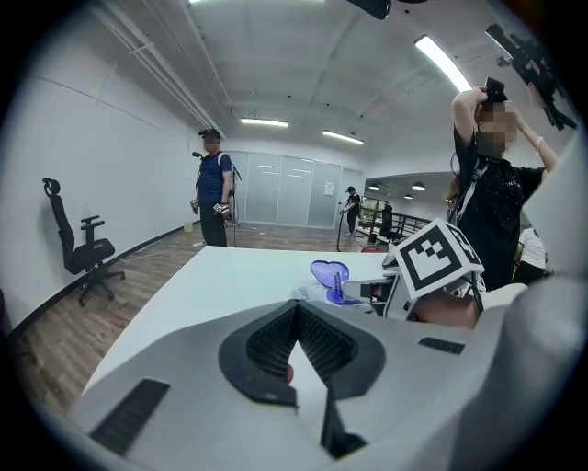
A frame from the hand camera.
Operator: How far is the surface at (187,174) from where the picture was taken? Reply in plain English.
Robot: 2.80m.
Operator: Find the distance between the surface at (295,245) and the camera. Reply in plain English.
Robot: Close to 2.89m.
Operator: Okay, the surface at (350,109) versus the surface at (223,198): which one's closer to the camera? Reply in plain English.
Robot: The surface at (223,198), by the look of it.
Operator: Report the depth value at the surface at (172,264). Reply in plain English.
Robot: It's about 1.50m away.
Operator: What's the distance to the surface at (194,280) from the camera position? Reply in plain English.
Robot: Approximately 0.27m.
